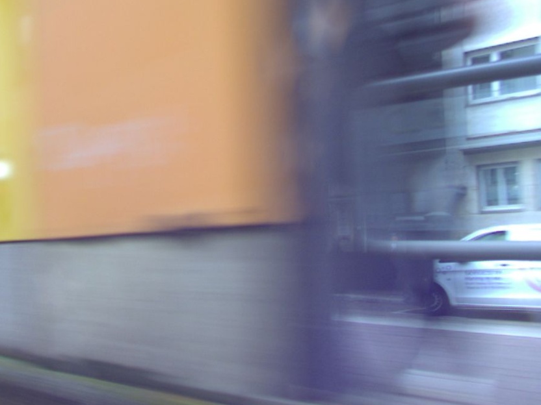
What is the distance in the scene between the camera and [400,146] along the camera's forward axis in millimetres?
1713

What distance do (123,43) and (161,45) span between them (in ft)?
0.41

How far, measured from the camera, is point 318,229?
176 cm

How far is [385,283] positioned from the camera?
7.57ft

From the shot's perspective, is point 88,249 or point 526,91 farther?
point 88,249

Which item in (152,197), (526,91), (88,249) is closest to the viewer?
(526,91)

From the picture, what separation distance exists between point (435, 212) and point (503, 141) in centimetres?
24

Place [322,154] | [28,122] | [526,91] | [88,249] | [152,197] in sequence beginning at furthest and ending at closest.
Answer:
[28,122] > [88,249] > [152,197] > [322,154] > [526,91]

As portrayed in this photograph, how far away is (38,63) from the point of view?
250cm

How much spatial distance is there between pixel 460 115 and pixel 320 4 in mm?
598

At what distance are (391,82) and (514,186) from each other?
1.29 feet

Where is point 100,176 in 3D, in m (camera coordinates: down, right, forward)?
(-0.10, -0.62, 2.32)

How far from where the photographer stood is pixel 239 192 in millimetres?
1834

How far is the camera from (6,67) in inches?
98.1

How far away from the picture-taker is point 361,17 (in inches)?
88.6

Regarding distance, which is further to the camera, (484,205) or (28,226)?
(28,226)

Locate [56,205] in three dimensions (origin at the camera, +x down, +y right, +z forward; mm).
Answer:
(10, -837, 2451)

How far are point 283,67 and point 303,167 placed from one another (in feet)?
0.92

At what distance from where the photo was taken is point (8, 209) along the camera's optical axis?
251cm

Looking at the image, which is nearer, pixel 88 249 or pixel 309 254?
pixel 309 254

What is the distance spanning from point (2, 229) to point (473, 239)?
5.95 feet

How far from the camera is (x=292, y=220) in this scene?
1788 millimetres

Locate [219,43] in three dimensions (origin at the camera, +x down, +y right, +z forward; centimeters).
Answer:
(-43, -14, 180)
